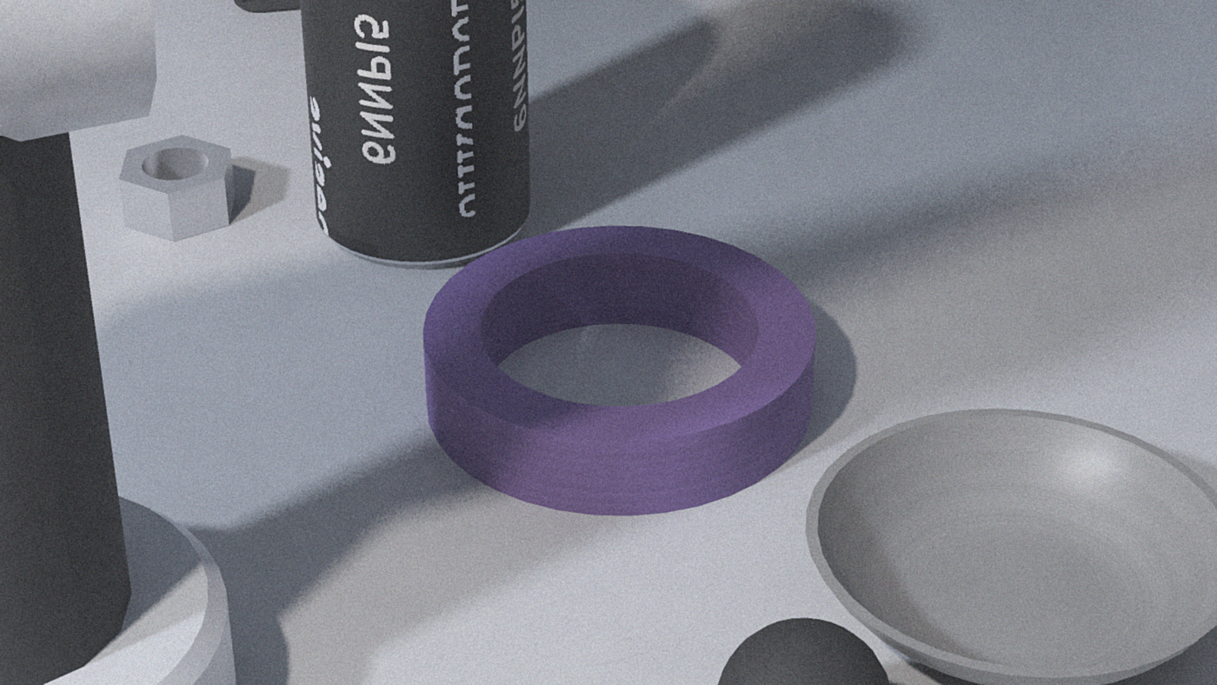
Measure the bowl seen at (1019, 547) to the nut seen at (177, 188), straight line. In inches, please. My estimate is 11.2 inches.
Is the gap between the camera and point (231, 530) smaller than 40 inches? Yes.
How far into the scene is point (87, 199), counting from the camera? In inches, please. It's 31.2 inches away.
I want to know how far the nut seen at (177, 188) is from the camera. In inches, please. Roughly 30.1 inches.
